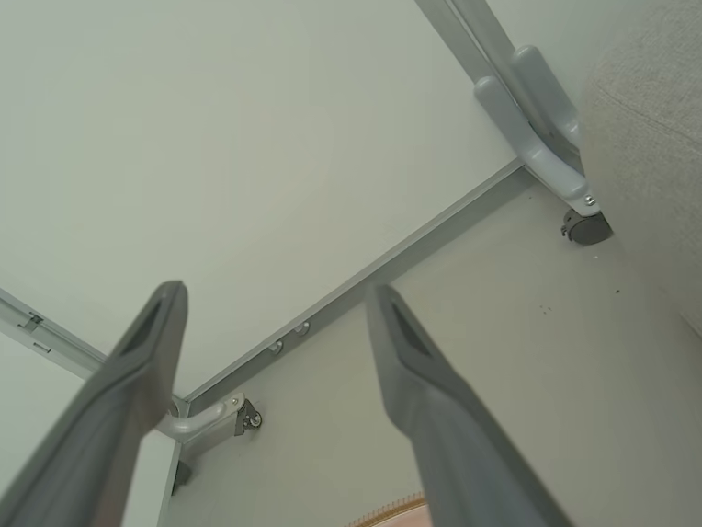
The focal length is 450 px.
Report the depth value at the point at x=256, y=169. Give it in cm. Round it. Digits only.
79
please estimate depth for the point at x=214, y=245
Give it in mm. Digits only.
861
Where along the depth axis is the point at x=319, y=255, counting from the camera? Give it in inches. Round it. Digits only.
36
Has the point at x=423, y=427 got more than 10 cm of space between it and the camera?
no
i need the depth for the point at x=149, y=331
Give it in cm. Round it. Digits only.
9
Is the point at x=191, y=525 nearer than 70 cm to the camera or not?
no
